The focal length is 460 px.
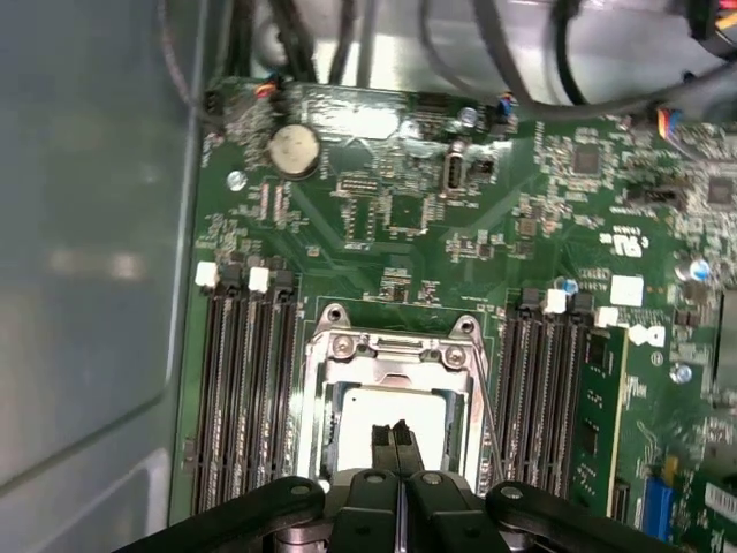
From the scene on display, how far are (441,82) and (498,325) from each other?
0.111 metres

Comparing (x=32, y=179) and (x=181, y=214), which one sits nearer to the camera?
(x=32, y=179)

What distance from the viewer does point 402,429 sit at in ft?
0.541

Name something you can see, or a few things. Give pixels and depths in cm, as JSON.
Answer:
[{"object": "cpu cover", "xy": [392, 356], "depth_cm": 18.6}, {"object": "memory stick", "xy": [598, 426], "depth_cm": 17.1}]

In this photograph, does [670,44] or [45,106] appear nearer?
[45,106]

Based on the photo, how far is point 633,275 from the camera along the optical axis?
0.629 feet

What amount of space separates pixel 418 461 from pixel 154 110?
142 mm

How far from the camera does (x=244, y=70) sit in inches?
8.15

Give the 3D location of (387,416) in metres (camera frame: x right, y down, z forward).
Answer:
(0.009, 0.053, 0.183)

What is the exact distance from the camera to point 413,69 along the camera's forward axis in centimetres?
20.5

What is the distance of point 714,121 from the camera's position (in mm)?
192

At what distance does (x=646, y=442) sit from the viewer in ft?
0.632

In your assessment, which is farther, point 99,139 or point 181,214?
point 181,214

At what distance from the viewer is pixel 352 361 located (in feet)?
0.607

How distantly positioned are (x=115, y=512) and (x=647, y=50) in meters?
0.289

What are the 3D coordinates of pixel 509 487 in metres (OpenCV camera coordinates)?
(0.035, 0.049, 0.110)

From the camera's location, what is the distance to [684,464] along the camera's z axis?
187mm

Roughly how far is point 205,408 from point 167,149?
0.340 ft
